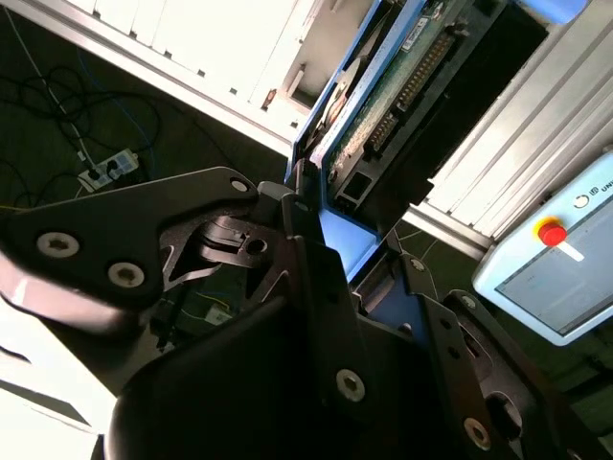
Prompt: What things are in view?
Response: Gripper, circuit board in blue frame, control tablet, cables, metal surfaces, floor

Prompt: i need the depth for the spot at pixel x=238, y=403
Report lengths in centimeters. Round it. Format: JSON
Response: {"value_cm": 6}

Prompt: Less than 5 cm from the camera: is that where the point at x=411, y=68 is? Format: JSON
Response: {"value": false}

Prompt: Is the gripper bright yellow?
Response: No, the gripper is black.

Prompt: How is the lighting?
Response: Uneven, with bright overexposed areas and dark shadows

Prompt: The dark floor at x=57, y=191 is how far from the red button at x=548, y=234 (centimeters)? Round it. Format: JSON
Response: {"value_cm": 153}

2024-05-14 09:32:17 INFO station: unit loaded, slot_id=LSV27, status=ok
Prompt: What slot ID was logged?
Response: The logged slot ID is LSV27.

